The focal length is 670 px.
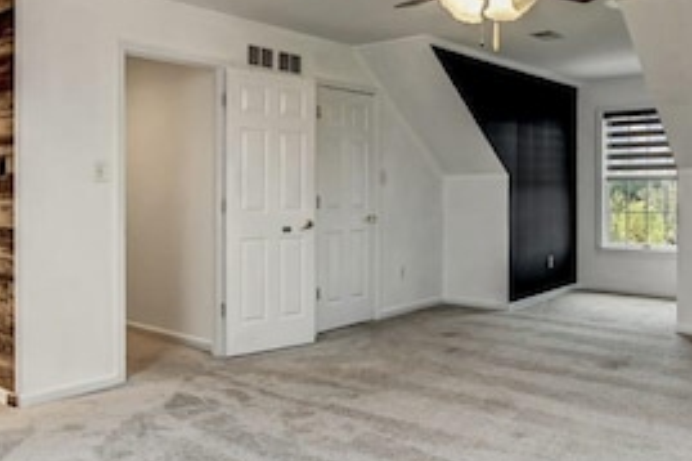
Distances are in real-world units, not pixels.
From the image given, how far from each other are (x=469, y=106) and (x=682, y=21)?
202 centimetres

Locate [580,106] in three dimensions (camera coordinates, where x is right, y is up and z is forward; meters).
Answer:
(2.82, 1.51, 7.91)

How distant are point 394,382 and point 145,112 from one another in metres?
3.05

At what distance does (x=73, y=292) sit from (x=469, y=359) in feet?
8.93

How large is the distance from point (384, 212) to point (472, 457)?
11.7 feet

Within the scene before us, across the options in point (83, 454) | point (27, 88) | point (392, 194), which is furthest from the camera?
point (392, 194)

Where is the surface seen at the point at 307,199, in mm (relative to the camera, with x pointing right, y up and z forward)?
(-308, 272, 5369)

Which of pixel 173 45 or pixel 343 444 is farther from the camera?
pixel 173 45

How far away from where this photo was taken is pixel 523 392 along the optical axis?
13.5 ft

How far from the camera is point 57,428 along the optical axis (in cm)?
351

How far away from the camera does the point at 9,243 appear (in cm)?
389

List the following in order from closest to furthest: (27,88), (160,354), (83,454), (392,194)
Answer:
(83,454) < (27,88) < (160,354) < (392,194)

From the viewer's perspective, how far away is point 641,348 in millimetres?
5144

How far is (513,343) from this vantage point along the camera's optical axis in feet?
17.5

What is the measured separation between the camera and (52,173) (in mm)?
3954

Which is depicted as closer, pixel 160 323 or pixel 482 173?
pixel 160 323

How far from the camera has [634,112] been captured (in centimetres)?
751

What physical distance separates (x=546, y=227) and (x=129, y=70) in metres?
4.65

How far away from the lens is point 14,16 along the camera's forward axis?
3.76 metres

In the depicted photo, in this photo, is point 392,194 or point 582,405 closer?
point 582,405

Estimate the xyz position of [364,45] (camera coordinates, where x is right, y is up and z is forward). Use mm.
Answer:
(163, 1672, 5832)

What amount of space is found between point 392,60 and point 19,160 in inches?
130

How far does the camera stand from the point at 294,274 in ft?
17.5
